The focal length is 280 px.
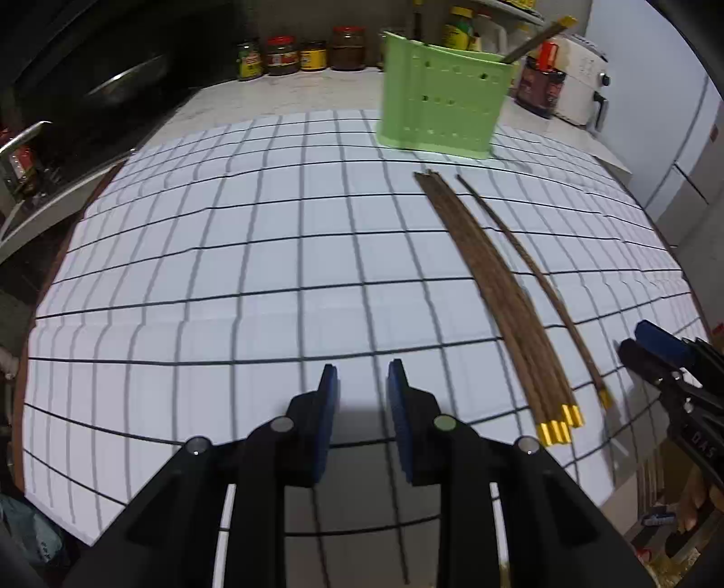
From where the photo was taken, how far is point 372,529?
10.5 centimetres

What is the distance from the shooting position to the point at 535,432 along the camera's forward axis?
0.429 ft

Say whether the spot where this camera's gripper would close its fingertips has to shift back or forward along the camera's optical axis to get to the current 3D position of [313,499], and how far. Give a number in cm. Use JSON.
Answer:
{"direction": "back", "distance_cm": 1.8}

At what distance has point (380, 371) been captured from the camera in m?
0.149

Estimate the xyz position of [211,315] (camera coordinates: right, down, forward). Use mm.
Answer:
(-95, 7, 159)

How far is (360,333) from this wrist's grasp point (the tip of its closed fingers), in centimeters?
3.4

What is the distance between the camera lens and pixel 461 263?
0.631 feet

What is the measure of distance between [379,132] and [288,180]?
5.29 inches

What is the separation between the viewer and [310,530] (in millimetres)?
103

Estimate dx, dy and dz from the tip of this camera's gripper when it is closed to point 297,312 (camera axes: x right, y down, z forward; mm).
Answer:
(-38, -30, 33)

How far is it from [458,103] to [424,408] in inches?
11.67

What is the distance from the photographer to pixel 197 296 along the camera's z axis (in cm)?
16.5

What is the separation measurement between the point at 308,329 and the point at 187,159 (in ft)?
0.958

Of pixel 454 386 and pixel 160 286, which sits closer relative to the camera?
pixel 454 386

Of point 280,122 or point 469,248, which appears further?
point 280,122

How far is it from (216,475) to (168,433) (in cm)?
9.3

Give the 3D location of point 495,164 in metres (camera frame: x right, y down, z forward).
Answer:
(0.161, -0.169, 0.277)

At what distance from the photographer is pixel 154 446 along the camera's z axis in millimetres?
113

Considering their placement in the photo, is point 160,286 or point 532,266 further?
point 532,266

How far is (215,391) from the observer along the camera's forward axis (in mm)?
135

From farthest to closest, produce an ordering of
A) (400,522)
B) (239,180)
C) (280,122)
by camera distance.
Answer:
(280,122), (239,180), (400,522)

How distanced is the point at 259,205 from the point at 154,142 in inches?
14.15

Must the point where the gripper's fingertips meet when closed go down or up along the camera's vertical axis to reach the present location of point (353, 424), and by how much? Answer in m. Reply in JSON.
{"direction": "down", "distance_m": 0.026}

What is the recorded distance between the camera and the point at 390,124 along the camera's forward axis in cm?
25.9

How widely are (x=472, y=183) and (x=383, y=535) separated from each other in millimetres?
297

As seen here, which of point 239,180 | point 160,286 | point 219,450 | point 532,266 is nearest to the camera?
point 219,450

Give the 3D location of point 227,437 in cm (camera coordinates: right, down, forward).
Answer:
(-7.1, 7.0, 12.4)
